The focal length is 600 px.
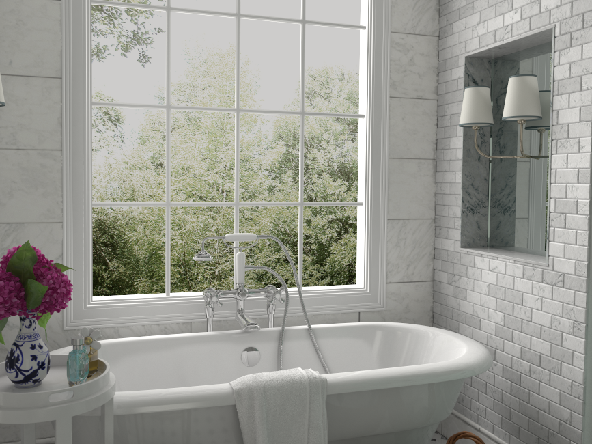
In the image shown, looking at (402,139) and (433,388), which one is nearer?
(433,388)

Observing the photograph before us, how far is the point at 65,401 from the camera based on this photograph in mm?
1803

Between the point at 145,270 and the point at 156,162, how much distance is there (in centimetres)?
147

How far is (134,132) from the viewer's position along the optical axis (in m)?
8.04

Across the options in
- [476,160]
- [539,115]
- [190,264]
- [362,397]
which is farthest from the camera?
[190,264]

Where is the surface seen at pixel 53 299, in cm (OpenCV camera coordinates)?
(-76, 24, 189)

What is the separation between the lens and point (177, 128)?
27.0 feet

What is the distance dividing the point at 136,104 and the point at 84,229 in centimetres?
71

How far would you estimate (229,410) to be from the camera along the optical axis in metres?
2.31

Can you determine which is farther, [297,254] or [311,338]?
[297,254]

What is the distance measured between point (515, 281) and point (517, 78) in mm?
999

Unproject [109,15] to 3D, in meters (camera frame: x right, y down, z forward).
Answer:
(-2.45, -2.71, 7.83)

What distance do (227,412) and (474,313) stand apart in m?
1.66

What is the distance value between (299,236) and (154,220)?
16.7 feet

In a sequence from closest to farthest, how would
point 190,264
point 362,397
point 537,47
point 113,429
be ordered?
1. point 113,429
2. point 362,397
3. point 537,47
4. point 190,264

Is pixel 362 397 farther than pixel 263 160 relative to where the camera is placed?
No

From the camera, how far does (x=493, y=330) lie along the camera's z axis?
127 inches

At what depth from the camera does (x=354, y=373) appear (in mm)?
2465

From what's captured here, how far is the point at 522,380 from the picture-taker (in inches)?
119

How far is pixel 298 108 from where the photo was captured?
345 inches

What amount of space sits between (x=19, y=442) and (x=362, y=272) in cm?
205

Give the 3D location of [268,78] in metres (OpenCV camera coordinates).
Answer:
(-0.40, -2.05, 8.59)

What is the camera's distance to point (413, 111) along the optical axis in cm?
366
